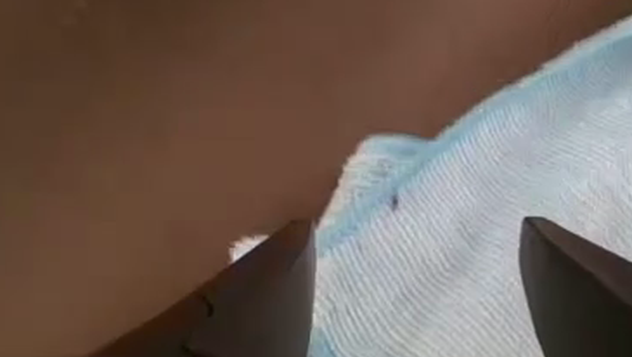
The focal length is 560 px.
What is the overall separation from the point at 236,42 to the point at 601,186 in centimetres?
12.5

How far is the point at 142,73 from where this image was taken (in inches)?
6.90

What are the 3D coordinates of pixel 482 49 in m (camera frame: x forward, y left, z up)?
(0.179, -0.055, 0.043)

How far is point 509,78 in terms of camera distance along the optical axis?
0.18 meters

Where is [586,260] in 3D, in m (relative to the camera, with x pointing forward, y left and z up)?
(0.081, -0.041, -0.012)

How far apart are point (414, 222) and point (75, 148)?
0.10 meters

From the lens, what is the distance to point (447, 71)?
178mm

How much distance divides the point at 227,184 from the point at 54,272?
0.05m

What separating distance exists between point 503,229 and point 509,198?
0.40 inches

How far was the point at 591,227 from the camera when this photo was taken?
0.556 feet

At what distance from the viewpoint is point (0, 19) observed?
17.7cm

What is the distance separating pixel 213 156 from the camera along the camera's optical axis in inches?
6.75

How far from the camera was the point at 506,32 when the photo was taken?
18.1 centimetres

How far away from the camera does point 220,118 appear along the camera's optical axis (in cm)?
17.3

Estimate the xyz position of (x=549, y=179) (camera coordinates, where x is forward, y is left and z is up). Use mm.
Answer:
(172, -74, 0)

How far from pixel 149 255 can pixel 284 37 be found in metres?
0.08

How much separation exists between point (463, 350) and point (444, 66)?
0.288ft

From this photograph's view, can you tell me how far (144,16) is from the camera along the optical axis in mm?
179
